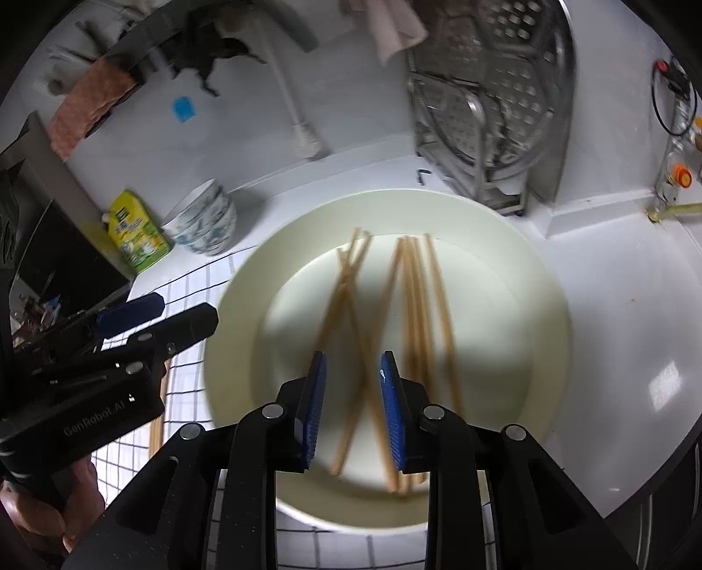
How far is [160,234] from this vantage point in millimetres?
460

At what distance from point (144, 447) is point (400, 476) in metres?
0.34

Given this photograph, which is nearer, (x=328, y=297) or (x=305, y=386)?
(x=305, y=386)

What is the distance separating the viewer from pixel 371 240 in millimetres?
300

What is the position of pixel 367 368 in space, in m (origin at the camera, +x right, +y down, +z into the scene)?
(0.013, 0.059, 0.222)

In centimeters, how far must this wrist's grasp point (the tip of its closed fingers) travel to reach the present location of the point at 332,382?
10.2

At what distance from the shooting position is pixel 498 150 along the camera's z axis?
0.22m

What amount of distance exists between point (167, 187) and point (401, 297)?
49.1cm

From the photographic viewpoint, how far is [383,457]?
0.18m

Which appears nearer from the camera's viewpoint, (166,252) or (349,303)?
(349,303)

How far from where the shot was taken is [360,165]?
450mm

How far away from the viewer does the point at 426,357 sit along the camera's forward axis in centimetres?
21.2

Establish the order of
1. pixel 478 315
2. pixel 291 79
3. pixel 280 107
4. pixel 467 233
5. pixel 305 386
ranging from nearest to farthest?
pixel 305 386, pixel 478 315, pixel 467 233, pixel 291 79, pixel 280 107

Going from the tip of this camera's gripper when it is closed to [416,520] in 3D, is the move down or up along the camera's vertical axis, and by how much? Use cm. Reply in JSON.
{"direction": "down", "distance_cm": 8.8}

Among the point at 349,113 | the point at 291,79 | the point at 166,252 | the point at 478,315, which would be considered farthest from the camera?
the point at 166,252

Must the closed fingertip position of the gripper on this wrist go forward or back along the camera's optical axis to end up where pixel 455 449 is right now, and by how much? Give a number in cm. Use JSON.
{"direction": "back", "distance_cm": 7.0}

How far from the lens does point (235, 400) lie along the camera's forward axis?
206 millimetres

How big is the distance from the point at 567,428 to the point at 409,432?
0.21 m

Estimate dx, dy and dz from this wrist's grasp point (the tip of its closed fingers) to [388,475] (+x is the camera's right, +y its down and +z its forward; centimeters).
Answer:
(2.6, 9.4, 3.8)

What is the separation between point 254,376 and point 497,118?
357mm

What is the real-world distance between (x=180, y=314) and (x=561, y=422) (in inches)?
11.48

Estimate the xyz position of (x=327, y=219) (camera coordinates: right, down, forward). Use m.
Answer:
(-0.027, -0.086, 0.282)

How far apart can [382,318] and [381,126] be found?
0.36m

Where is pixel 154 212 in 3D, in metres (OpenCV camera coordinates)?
(-0.420, -0.184, 0.438)

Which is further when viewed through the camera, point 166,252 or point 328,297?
point 166,252

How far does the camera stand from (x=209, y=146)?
14.63 inches

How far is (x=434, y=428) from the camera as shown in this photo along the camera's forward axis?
2.75 inches
